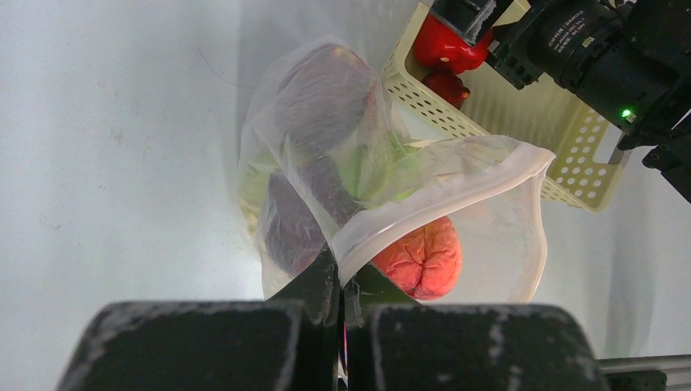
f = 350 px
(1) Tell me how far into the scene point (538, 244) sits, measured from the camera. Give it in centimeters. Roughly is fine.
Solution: 19 cm
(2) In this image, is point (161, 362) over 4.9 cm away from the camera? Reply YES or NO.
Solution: NO
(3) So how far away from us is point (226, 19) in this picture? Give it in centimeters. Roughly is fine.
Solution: 33 cm
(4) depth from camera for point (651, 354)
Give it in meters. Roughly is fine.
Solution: 0.57 m
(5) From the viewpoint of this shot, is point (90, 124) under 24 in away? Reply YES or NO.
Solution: YES
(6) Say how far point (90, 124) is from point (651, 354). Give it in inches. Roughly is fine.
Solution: 33 in
